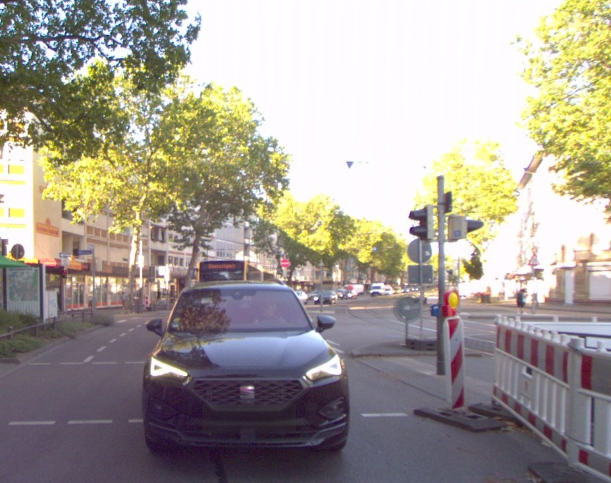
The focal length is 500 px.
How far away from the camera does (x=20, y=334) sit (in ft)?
35.8

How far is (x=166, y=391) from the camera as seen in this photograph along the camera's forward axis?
13.0ft

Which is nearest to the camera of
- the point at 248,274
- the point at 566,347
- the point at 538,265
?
the point at 566,347

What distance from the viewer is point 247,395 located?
3.77 m

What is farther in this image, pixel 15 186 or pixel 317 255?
pixel 317 255

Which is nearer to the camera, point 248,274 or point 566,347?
point 566,347

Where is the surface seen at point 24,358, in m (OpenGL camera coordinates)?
(-6.38, -2.60, -10.04)

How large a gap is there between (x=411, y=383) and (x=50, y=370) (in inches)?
273

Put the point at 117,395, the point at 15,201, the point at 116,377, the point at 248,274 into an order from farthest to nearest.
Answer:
1. the point at 15,201
2. the point at 248,274
3. the point at 116,377
4. the point at 117,395

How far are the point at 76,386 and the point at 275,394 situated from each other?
18.5ft

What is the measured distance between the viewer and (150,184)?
28869mm

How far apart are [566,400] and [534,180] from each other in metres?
72.6

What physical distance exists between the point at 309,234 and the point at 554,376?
3030 inches

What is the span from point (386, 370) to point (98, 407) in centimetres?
575

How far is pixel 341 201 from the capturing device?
82245 mm

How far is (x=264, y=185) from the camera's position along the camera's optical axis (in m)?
46.4

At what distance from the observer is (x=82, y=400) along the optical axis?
22.4ft

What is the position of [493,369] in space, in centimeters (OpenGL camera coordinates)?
(188, -139, -593)

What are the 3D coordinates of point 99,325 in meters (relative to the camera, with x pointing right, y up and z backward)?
(-8.39, -3.36, -18.83)

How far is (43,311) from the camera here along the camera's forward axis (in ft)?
49.5

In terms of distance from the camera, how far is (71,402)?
6653 mm

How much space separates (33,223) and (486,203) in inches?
1721
